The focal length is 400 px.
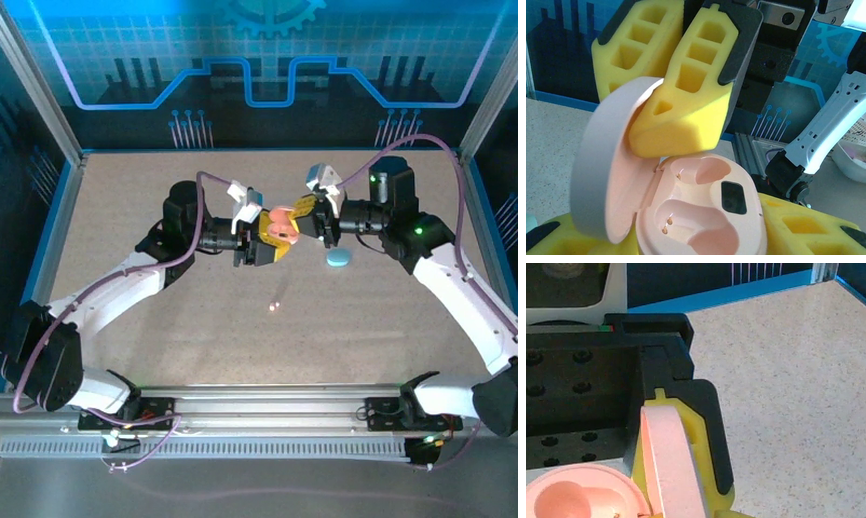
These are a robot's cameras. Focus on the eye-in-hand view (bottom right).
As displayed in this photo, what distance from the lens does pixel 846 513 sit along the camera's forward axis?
1.456 feet

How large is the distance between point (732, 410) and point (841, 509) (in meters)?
0.20

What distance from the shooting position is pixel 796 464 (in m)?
0.49

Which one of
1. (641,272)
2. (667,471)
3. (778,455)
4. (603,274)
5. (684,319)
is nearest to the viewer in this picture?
(667,471)

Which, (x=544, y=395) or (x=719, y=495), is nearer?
(x=719, y=495)

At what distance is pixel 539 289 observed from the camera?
0.336 feet

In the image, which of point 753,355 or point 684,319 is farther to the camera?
point 753,355

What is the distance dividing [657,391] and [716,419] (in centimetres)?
2.2

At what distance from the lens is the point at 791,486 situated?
47.3 cm

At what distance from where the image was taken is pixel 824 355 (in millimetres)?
644

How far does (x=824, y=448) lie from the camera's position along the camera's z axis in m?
0.51

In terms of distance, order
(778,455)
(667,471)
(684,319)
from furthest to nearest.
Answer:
(778,455)
(684,319)
(667,471)

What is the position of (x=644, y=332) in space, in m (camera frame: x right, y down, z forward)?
(-0.020, -0.023, 0.155)

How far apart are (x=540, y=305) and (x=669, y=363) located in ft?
0.16

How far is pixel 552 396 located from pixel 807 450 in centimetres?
41.9

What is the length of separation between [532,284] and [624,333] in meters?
0.05

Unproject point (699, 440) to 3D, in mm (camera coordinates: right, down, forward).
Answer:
(1, 16, 129)

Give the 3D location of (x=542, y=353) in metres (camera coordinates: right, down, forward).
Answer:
(-0.051, -0.012, 0.131)

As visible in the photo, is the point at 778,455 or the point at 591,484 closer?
the point at 591,484

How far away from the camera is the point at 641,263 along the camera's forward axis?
0.74 meters

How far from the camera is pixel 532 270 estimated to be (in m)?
0.10

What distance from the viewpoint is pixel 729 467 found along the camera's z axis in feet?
0.42

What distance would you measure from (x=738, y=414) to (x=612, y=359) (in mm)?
429
